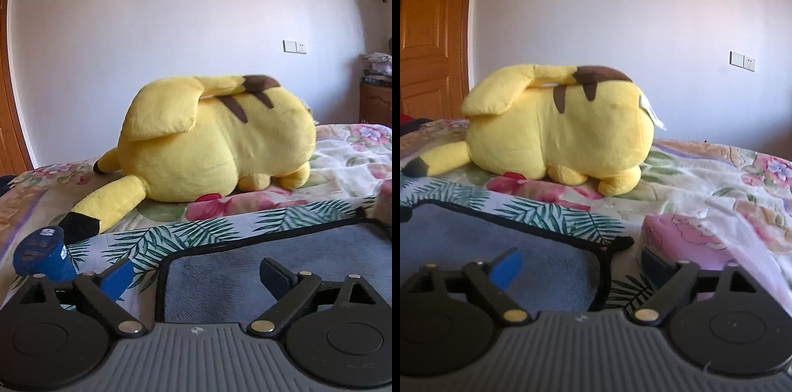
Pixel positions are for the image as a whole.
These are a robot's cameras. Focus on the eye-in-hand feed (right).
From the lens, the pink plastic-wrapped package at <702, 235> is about 0.17 meters away.
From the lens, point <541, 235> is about 0.24 meters away.
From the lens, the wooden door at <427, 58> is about 0.92 meters away.
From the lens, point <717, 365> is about 0.03 meters away.
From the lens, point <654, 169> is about 0.45 meters away.
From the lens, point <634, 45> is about 1.05 meters away.
